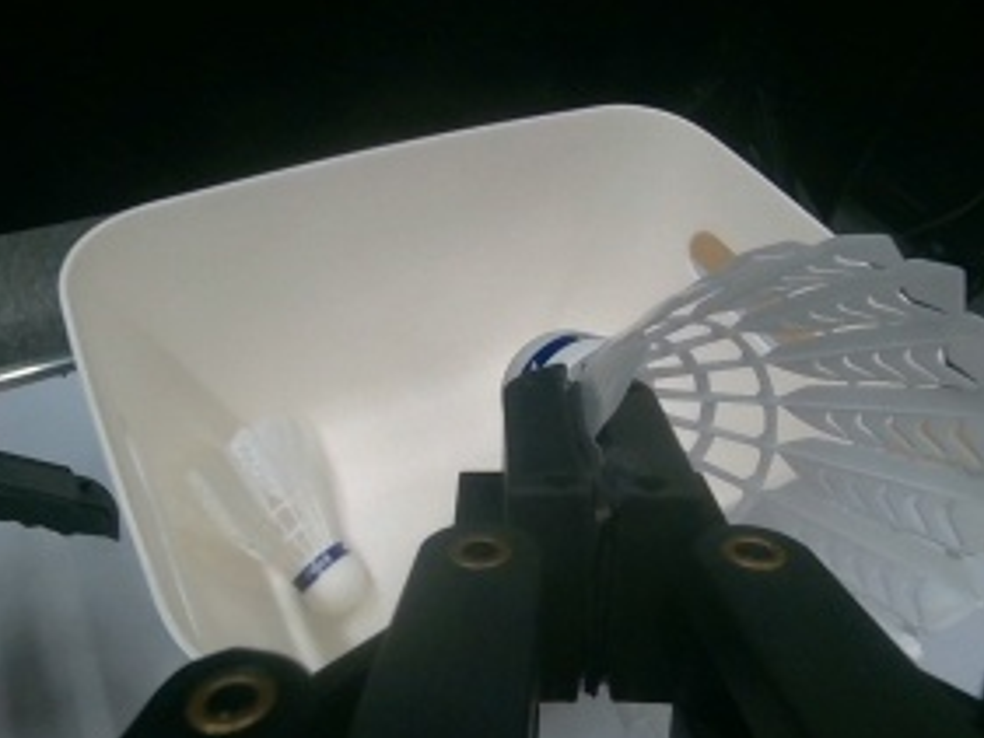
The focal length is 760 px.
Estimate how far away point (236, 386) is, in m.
0.332
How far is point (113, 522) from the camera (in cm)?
21.8
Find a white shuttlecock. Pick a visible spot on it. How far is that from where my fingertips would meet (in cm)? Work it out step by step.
Where the fingertips would meet: at (555, 434), depth ≈ 11.2 cm
White shuttlecock: at (278, 522), depth ≈ 30.5 cm
Forward = object depth - fingertip depth = 30.5 - 11.2 = 19.3 cm
Right of the fingertips ≈ -9.6 cm
Down from the fingertips ≈ 4.7 cm
Straight-line distance = sqrt(forward^2 + right^2 + down^2) = sqrt(19.3^2 + (-9.6)^2 + 4.7^2) = 22.1 cm
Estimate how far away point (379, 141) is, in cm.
135.6
